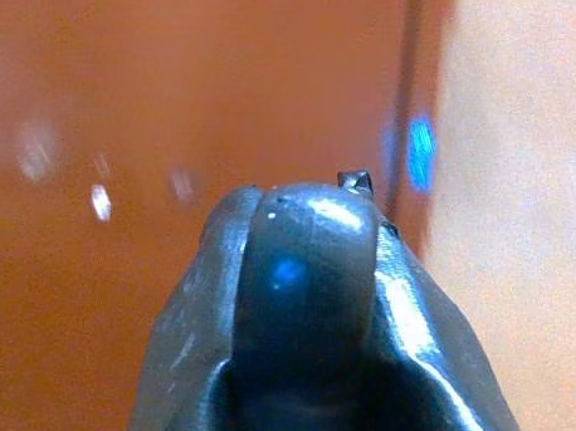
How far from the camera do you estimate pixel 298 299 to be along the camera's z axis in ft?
0.188

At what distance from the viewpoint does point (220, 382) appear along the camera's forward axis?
5.7 centimetres

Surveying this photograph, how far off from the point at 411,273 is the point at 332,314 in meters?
0.018

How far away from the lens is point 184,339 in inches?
2.43

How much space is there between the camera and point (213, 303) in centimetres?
6.3

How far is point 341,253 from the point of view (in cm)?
5.9

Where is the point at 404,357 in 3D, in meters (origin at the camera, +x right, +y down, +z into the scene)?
(0.013, 0.016, 0.060)

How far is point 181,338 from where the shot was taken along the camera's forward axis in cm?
6.2

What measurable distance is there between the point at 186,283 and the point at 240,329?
0.55 inches

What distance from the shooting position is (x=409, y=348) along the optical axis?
0.200 ft

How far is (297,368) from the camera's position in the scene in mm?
58

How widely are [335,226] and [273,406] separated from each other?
0.071 feet

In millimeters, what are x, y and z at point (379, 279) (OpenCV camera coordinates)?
(12, 8, 68)

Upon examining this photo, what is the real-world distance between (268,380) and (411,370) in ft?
0.053

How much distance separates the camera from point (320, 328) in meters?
0.058

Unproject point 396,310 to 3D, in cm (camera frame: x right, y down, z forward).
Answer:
(1.3, 1.2, 6.5)
